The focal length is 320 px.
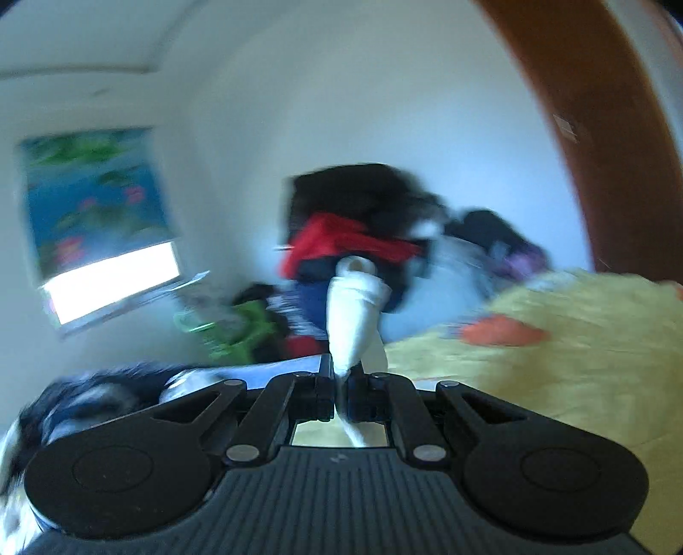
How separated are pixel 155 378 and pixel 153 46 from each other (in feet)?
8.026

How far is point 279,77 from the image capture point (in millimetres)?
2010

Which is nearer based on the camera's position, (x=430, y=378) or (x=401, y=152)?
(x=430, y=378)

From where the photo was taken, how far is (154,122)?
7.594ft

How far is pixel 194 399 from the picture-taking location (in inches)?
3.01

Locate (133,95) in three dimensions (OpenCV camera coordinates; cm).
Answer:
(-180.2, -168.1, 202.0)

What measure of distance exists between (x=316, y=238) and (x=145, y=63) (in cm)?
218.6

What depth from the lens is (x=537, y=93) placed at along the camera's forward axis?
4.176 ft

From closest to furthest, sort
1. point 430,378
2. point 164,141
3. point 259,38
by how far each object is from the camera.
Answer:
point 430,378 → point 259,38 → point 164,141

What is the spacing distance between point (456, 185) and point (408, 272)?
0.634 m

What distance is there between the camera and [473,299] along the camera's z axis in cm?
127.7

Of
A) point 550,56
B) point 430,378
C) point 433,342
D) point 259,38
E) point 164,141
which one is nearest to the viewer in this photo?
point 430,378

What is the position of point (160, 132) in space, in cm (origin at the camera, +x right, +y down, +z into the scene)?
(-164.4, -142.2, 239.4)

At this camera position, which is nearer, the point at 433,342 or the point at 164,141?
the point at 433,342

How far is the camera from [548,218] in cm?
145.3

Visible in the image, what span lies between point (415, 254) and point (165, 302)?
1825 millimetres

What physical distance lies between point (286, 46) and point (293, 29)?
158mm

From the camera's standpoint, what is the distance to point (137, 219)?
2.089m

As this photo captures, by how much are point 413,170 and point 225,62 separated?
6.486 ft

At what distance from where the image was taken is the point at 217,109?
2390mm

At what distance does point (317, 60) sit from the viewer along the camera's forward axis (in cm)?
182.6

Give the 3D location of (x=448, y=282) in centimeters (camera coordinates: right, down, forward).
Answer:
(49.0, -1.4, 136.0)

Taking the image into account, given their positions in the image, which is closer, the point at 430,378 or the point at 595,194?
the point at 430,378
